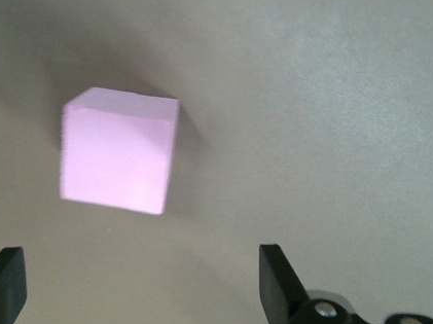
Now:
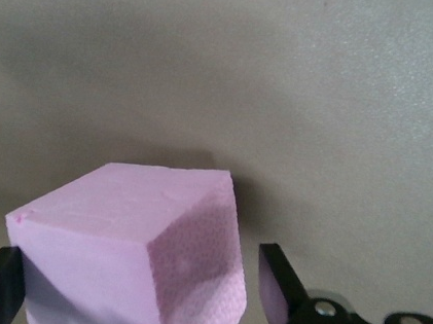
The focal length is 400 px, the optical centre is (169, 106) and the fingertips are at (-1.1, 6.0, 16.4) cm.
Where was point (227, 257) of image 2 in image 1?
[167, 151]
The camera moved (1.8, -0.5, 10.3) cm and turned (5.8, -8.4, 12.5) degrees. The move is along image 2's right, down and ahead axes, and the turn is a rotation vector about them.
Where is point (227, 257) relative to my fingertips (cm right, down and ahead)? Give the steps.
Same point in image 1: (167, 151)
Lens distortion: small
Corrected for the turn = (167, 151) rotated by (-5.8, 8.4, -12.5) degrees = (241, 186)
Disparity in y = 186 - 257 = -71 px
Pixels from centre = 186 - 106 = 80 px
Depth = (focal length × move down - pixels from centre × move ahead) / disparity = (400 × (-0.5) - 80 × 10.3) / (-71) = (-200 - 824) / (-71) = -1024 / (-71) = 14.4 cm
Right of the camera = (x - centre x) × depth / focal length = (227 - 169) × 14.4 / 400 = 2.1 cm
Down from the camera = (y - centre y) × depth / focal length = (257 - 106) × 14.4 / 400 = 5.4 cm
From the fingertips = (right, down, depth) - fingertips = (2.1, 5.4, 14.4) - (-1.1, 6.0, 16.4) = (3.2, -0.6, -2.0) cm
Between the fingers? maybe
